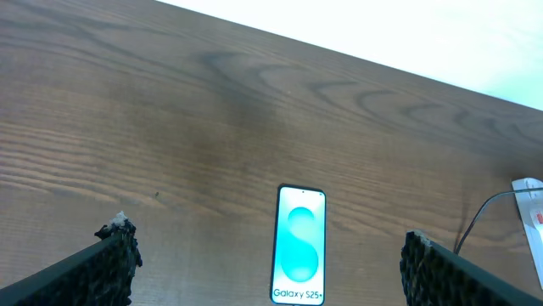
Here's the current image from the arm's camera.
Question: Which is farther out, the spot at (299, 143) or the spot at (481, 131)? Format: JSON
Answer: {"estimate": "spot at (481, 131)"}

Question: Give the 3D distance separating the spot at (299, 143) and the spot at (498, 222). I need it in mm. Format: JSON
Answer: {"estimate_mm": 417}

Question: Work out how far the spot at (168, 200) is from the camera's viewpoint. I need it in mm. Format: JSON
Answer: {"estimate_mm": 370}

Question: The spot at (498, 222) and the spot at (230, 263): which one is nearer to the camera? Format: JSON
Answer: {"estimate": "spot at (230, 263)"}

